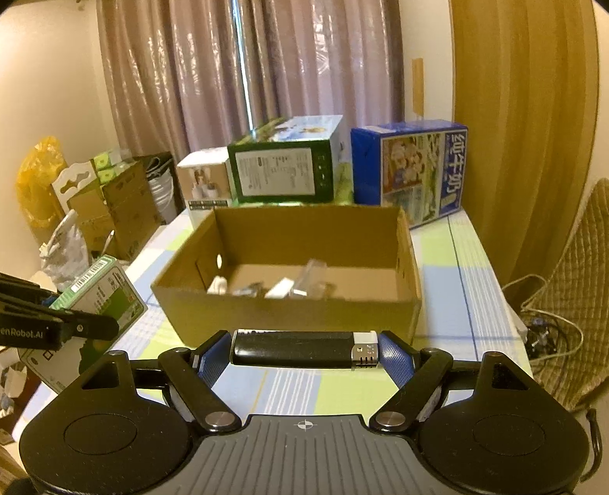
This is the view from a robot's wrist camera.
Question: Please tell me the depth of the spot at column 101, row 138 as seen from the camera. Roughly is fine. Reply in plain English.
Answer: The distance from the camera to the spot at column 101, row 138 is 158 centimeters.

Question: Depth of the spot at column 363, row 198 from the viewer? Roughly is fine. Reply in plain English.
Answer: The spot at column 363, row 198 sits 59 centimeters from the camera.

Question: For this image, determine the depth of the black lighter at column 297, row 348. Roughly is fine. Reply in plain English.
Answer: From where the picture was taken, the black lighter at column 297, row 348 is about 13 centimeters away.

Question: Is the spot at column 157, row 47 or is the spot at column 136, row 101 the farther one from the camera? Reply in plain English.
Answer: Seen from the camera, of the spot at column 157, row 47 and the spot at column 136, row 101 the further one is the spot at column 136, row 101.

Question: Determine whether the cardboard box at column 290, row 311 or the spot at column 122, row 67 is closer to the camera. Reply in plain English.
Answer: Between the cardboard box at column 290, row 311 and the spot at column 122, row 67, the one more in the foreground is the cardboard box at column 290, row 311.

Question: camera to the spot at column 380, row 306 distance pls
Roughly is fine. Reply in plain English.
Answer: In camera coordinates, the spot at column 380, row 306 has a depth of 29 centimeters.

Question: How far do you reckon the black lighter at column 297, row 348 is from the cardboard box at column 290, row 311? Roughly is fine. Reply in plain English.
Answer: The segment joining the black lighter at column 297, row 348 and the cardboard box at column 290, row 311 has a length of 18 centimeters.

